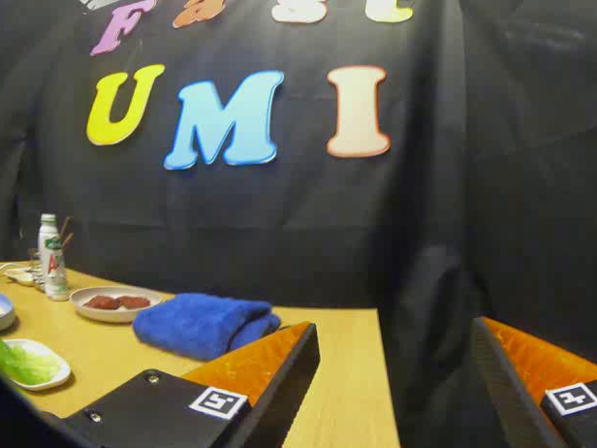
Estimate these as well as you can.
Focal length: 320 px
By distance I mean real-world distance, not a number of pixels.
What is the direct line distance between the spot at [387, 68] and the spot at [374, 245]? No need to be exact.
Best guess: 44 cm.
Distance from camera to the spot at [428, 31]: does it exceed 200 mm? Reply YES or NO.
YES
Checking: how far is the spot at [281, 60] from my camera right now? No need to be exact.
Roughly 63 cm.
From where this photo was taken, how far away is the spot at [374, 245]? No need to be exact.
Approximately 64 cm.
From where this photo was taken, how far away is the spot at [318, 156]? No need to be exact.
64 cm, roughly.
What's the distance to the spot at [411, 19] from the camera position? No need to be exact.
Close to 54 cm.
